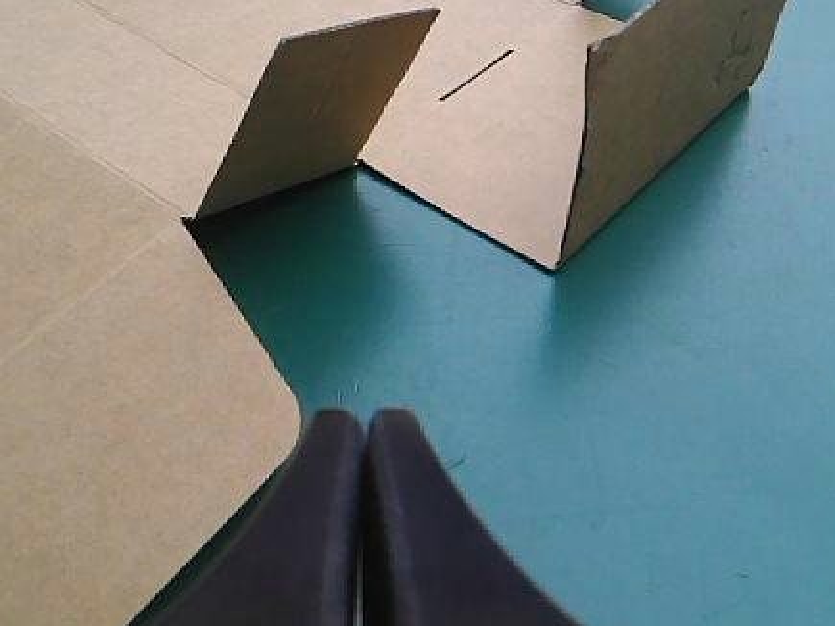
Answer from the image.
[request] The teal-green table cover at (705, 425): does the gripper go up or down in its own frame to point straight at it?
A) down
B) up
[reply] A
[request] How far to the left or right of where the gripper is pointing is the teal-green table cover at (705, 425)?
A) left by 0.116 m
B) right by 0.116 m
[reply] B
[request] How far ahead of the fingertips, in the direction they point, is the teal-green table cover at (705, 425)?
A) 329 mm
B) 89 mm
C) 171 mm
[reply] C
